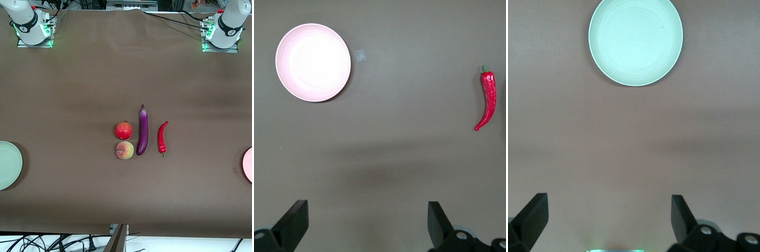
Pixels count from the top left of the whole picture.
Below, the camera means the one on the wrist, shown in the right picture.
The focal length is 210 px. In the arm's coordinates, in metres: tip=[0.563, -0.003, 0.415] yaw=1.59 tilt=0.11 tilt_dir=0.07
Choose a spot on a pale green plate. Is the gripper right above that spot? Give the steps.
Pale green plate: at (635, 37)
Spot straight below the gripper: (619, 110)
Gap right in the image ≈ 0.045 m
Gap up in the image ≈ 0.181 m
Image right, in the arm's axes = (cos(yaw), sin(yaw)) = (cos(1.59), sin(1.59)) = (-0.019, 1.000)
Image up, in the arm's axes = (-sin(yaw), cos(yaw)) = (-1.000, -0.019)
Move = gap right · image right + gap up · image up = 0.045 · (-0.019, 1.000) + 0.181 · (-1.000, -0.019) = (-0.182, 0.042) m
Goal = tip + move = (0.563, -0.003) + (-0.182, 0.042) = (0.381, 0.039) m
Length of the move = √((-0.182)² + 0.042²) = 0.187 m
Lined up (within 0.02 m)? 0.187 ≥ 0.02, so no
